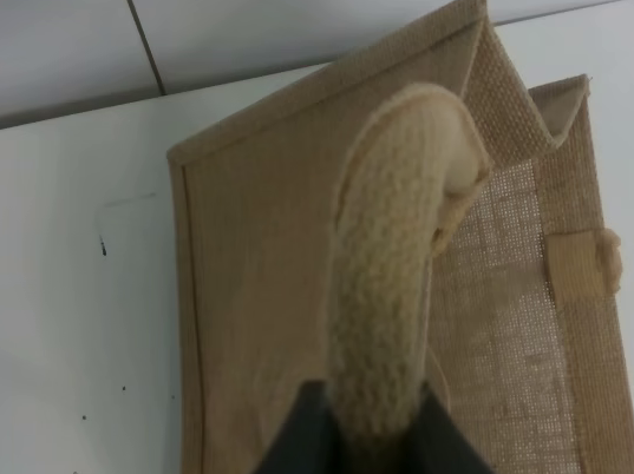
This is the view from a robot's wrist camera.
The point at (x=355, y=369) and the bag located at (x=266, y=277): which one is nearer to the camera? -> The point at (x=355, y=369)
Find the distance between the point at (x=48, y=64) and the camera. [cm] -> 54.3 centimeters
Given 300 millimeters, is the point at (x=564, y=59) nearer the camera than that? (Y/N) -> N
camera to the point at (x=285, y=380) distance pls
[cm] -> 41.1 centimeters
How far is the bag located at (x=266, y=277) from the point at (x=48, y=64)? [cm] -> 25.1 centimeters
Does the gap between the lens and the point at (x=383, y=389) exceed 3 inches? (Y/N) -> Y
